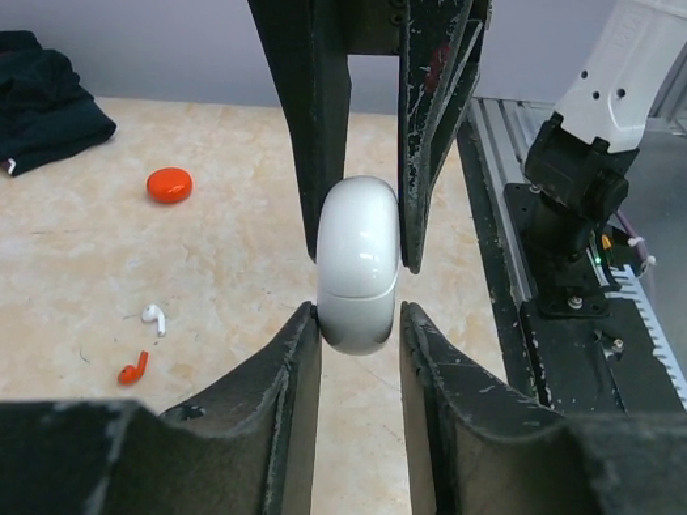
1. What's the camera depth reading for point (x=79, y=296)?
A. 28.0 in B. 62.1 in C. 41.7 in D. 18.8 in
D
2. Can you tell how far point (x=21, y=249) is from the camera?
A. 60.0 in B. 20.3 in C. 103.3 in D. 34.9 in
B
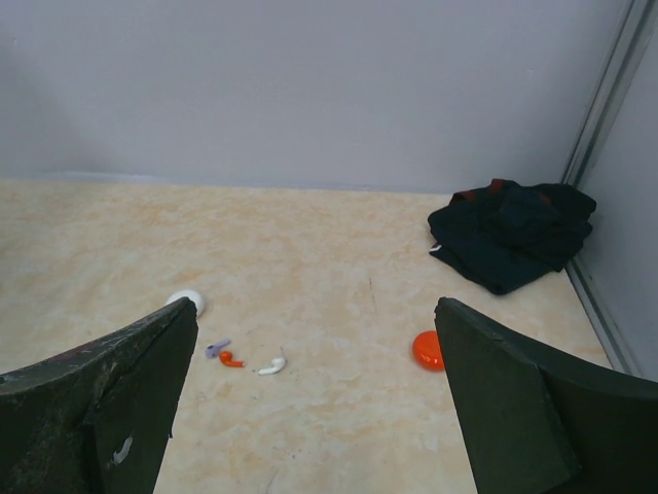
3. What's the camera depth reading for point (x=214, y=387)?
A. 11.0 in B. 17.4 in
B
4. Can you tell how far point (x=275, y=443) is from the camera?
A. 15.5 in B. 34.1 in C. 23.0 in
A
